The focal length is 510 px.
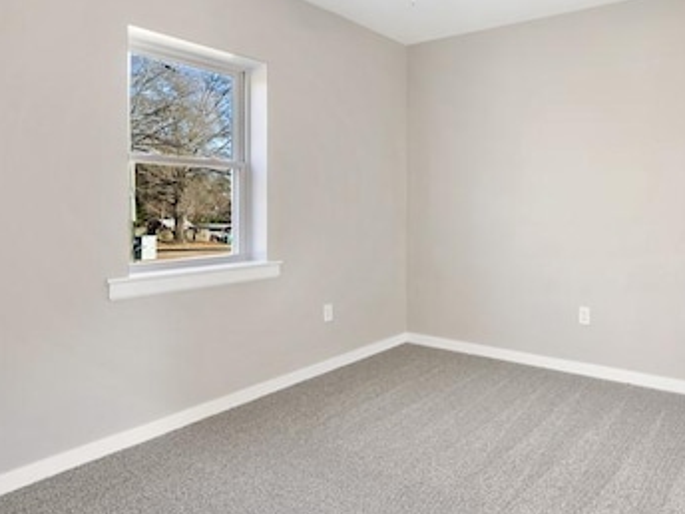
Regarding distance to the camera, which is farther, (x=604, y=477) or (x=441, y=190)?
(x=441, y=190)

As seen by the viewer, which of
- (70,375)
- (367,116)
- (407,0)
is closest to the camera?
(70,375)

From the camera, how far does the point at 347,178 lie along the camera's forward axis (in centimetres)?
374

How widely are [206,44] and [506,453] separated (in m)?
2.62

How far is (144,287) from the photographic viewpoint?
2.77 meters

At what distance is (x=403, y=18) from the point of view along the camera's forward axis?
3.51 meters

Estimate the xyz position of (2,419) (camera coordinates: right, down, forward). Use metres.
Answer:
(-1.30, 0.63, 2.45)

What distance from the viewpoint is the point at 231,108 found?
10.7ft

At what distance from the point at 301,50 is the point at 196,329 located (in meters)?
1.83

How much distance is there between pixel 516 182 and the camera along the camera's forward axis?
3.53 metres

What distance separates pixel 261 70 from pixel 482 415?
242cm

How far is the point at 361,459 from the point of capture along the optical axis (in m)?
2.45

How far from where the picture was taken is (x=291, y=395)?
3319mm

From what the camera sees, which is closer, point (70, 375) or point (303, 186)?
point (70, 375)

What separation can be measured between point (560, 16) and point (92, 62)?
279 centimetres

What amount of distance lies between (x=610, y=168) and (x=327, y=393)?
2.32 meters

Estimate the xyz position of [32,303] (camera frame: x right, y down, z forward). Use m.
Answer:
(-1.23, 0.17, 2.47)

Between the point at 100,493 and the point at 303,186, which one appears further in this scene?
the point at 303,186

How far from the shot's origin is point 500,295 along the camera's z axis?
371cm

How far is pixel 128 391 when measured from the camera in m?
2.79

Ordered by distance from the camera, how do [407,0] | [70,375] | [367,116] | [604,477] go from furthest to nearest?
[367,116] → [407,0] → [70,375] → [604,477]

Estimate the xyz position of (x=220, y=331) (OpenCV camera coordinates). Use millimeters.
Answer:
(-636, 402, 3124)

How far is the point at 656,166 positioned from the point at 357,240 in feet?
7.04
